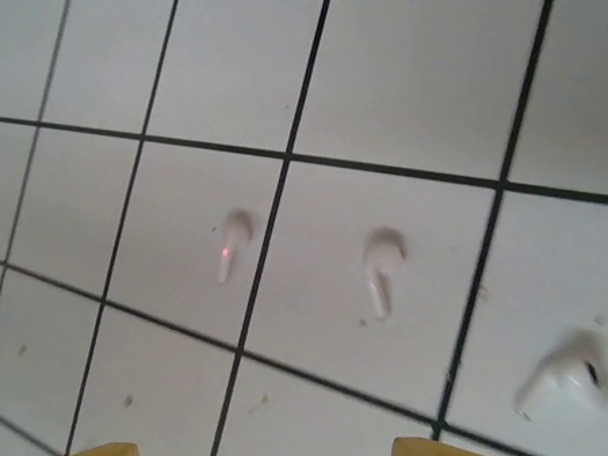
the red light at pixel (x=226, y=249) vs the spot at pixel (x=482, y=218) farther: the red light at pixel (x=226, y=249)
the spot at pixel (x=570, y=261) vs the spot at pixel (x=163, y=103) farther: the spot at pixel (x=163, y=103)
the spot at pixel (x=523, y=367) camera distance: 20.9 centimetres
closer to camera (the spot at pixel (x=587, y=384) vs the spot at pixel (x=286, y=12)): the spot at pixel (x=587, y=384)
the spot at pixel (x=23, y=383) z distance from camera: 32.6 centimetres
